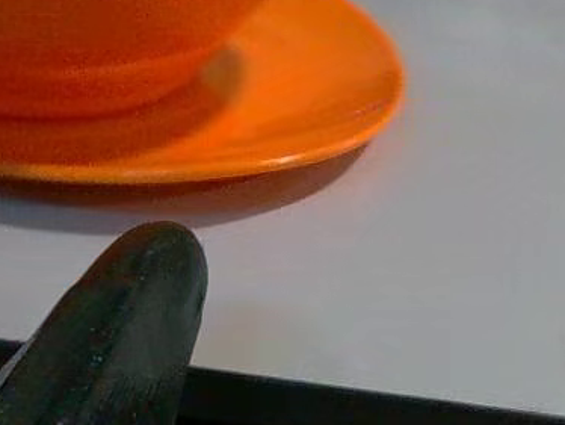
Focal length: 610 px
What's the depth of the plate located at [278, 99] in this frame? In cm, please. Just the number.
23
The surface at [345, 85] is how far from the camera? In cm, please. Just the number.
24
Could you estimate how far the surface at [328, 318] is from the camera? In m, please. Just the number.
0.15
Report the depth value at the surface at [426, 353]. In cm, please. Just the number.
14
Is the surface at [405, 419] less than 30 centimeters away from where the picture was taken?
yes
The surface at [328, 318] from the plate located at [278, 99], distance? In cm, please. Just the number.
11
